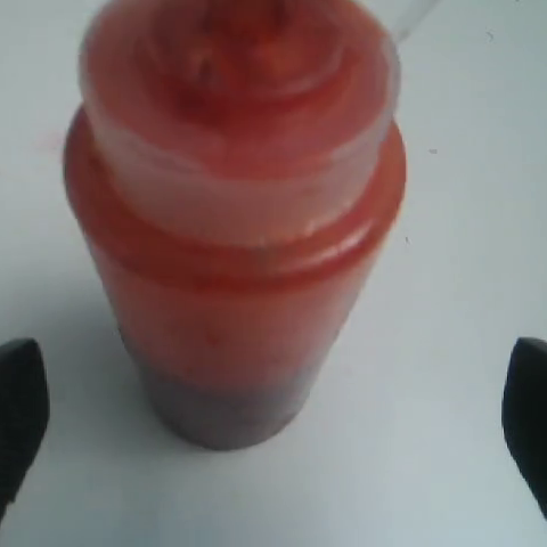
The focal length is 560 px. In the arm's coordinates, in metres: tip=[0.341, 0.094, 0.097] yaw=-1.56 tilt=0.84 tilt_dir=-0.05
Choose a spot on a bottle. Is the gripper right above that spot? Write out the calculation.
Bottle: pixel (235, 156)
Where the gripper would land: (244, 469)
Error right in the picture ~ -0.011 m
Error up in the picture ~ 0.029 m
Picture right, in the arm's axes = (cos(yaw), sin(yaw)) = (cos(-1.56), sin(-1.56)) = (0.011, -1.000)
Picture up, in the arm's axes = (-sin(yaw), cos(yaw)) = (1.000, 0.011)
Move = error right * picture right + error up * picture up = -0.011 * (0.011, -1.000) + 0.029 * (1.000, 0.011) = (0.029, 0.011) m
Goal = tip + move = (0.341, 0.094) + (0.029, 0.011) = (0.370, 0.105) m
Distance to move = sqrt(0.029**2 + 0.011**2) = 0.031 m
Lined up (within 0.02 m)? 0.031 >= 0.02, so no
